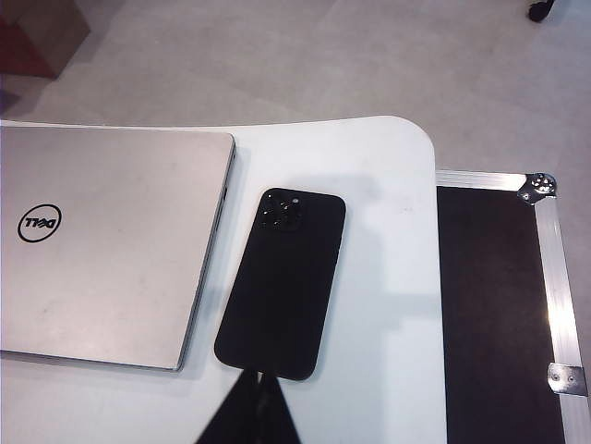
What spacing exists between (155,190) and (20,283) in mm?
135

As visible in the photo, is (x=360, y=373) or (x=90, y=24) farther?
(x=90, y=24)

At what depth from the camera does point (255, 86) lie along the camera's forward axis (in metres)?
1.454

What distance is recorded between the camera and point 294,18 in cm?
161.7

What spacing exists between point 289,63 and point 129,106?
1.890 feet

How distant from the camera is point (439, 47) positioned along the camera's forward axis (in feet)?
4.803

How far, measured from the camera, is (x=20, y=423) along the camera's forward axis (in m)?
0.318

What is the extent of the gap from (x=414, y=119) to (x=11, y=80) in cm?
149.0

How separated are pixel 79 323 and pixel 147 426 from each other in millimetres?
97

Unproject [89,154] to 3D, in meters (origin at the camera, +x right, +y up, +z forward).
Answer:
(-0.211, 0.065, 0.421)

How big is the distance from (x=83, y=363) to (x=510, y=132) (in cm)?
127.4

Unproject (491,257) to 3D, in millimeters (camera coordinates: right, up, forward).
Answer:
(239, -46, 529)

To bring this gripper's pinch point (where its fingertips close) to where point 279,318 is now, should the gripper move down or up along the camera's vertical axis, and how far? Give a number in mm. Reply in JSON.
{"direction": "down", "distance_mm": 40}

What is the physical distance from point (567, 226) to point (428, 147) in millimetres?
889

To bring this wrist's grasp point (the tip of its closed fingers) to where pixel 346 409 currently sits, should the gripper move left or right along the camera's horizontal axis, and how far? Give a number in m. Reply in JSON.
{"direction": "right", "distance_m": 0.042}

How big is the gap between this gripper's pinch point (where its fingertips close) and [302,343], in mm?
233

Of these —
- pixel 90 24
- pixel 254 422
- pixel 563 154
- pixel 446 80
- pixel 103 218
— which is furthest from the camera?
pixel 90 24

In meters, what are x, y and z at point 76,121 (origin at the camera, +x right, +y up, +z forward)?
(-0.768, 0.338, 1.443)

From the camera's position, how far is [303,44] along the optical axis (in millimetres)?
1536

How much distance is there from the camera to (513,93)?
1329 mm

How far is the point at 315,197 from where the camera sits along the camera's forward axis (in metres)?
0.387

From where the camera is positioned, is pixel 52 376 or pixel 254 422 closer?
pixel 254 422

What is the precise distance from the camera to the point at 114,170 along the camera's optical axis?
409mm

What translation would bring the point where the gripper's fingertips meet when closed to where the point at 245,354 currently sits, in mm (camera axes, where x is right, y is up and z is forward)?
(-34, -66, 227)

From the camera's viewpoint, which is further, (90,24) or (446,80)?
(90,24)

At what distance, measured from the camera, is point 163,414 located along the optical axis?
31.4 centimetres

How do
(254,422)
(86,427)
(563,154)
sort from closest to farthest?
1. (254,422)
2. (86,427)
3. (563,154)
